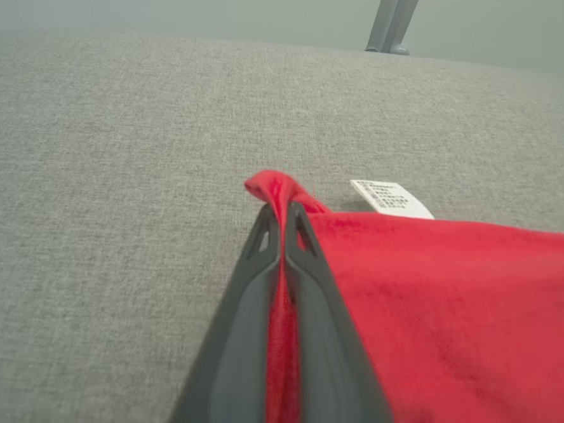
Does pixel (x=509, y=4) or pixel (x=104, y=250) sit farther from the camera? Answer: pixel (x=509, y=4)
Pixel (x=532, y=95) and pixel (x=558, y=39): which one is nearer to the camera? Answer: pixel (x=532, y=95)
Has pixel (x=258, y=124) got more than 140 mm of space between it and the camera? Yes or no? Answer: yes
